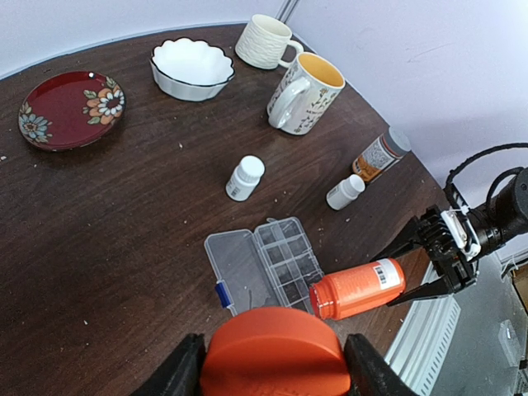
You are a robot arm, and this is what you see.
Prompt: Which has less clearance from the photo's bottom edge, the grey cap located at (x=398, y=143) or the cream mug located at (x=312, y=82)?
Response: The grey cap

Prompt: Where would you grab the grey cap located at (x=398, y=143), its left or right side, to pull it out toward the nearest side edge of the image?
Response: Right

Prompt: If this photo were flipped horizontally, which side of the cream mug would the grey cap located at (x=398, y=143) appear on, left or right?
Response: Left

